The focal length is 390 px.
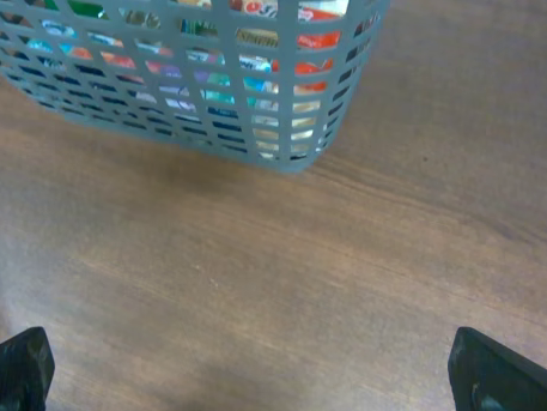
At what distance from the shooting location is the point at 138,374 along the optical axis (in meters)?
0.35

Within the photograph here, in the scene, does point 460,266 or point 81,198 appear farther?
point 81,198

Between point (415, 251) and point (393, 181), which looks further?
point (393, 181)

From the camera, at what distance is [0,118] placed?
462mm

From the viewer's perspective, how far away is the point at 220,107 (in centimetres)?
30.8

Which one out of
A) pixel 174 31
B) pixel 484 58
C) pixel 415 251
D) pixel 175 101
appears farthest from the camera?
pixel 484 58

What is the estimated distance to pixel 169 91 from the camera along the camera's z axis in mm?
308

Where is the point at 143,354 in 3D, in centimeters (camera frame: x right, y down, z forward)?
(-12.2, 13.9, 35.6)

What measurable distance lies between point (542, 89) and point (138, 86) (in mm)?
445

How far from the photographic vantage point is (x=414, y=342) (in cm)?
35.6

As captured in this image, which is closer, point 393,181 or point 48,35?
point 48,35

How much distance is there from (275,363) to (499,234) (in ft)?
0.83

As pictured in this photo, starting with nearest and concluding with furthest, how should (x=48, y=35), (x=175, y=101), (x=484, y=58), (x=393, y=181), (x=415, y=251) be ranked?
(x=48, y=35)
(x=175, y=101)
(x=415, y=251)
(x=393, y=181)
(x=484, y=58)

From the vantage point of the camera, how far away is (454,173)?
0.42 metres

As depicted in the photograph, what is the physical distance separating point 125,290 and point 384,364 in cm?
25.4

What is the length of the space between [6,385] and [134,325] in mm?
312

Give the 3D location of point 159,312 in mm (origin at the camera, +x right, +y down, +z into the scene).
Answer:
(-110, 103, 370)

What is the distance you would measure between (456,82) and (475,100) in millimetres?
31

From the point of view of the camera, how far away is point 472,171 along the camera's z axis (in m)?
0.42

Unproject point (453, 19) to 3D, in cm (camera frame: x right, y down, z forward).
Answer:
(22.8, -23.6, 50.3)

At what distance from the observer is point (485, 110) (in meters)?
0.45

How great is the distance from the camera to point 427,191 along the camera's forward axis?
0.41m

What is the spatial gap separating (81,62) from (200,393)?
296 millimetres
